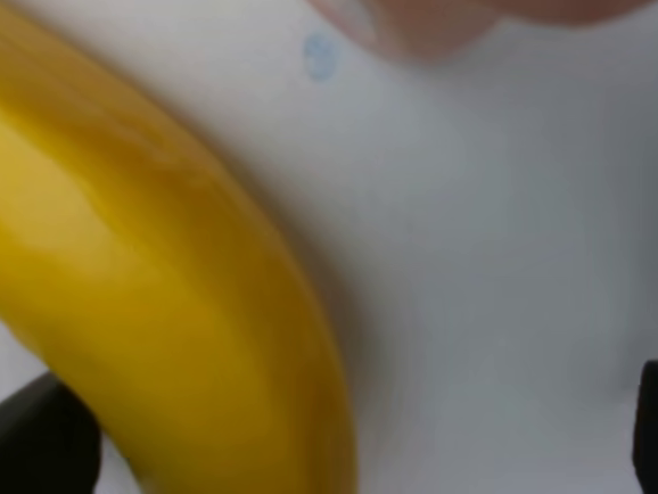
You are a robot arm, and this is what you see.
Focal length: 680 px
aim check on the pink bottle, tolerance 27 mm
no
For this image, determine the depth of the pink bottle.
approximately 117 mm
